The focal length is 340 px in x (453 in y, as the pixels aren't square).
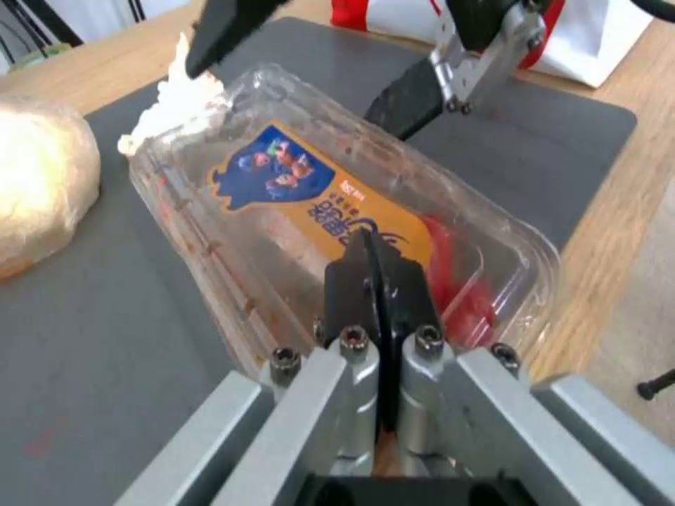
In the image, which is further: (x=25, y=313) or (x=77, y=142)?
(x=77, y=142)

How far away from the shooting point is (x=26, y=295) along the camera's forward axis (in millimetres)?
191

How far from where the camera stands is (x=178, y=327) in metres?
0.167

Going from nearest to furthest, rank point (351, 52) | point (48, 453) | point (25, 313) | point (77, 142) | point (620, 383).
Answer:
point (48, 453) < point (25, 313) < point (77, 142) < point (351, 52) < point (620, 383)

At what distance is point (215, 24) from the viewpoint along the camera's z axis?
10.6 centimetres

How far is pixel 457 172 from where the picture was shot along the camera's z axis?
0.694 ft

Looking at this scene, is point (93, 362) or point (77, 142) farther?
point (77, 142)

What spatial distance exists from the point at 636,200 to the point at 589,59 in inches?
4.26

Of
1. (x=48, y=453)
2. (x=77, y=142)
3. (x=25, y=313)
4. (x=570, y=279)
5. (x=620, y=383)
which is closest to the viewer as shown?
(x=48, y=453)

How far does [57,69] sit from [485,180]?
0.543 m

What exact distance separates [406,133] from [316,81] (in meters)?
0.160

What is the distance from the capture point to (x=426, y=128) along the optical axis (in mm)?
245

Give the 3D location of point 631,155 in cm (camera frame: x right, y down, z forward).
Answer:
(18.0, -4.5, 20.7)

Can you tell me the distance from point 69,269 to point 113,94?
232 mm

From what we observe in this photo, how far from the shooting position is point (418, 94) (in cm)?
17.9

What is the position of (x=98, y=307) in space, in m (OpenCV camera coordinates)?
(-0.126, 0.021, 0.180)

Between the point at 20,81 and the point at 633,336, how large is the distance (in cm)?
141.9

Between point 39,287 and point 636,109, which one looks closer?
point 39,287

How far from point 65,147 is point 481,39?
24.3 centimetres

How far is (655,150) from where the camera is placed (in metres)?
0.208

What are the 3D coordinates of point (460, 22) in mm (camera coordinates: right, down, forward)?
(50, -69, 136)

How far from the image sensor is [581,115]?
0.773 ft

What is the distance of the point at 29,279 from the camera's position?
0.199 metres
